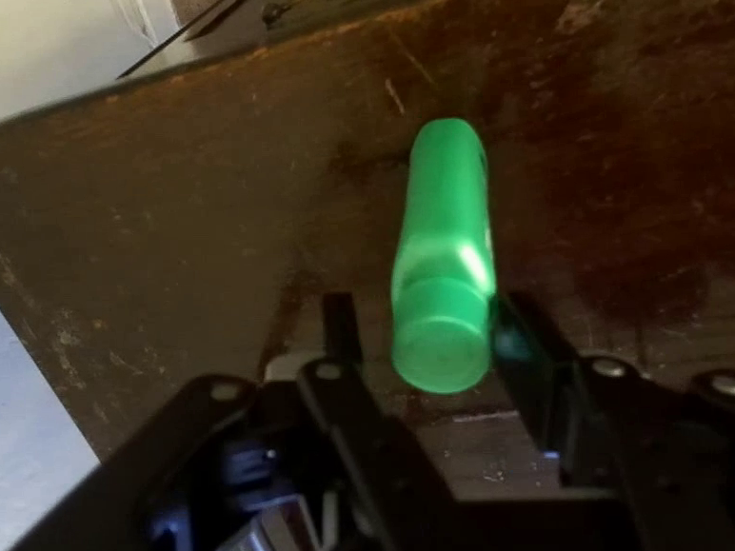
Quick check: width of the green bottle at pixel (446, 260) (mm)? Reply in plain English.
The breadth of the green bottle at pixel (446, 260) is about 24 millimeters.

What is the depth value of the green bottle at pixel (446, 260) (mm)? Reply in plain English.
The distance between the lens and the green bottle at pixel (446, 260) is 171 millimeters.

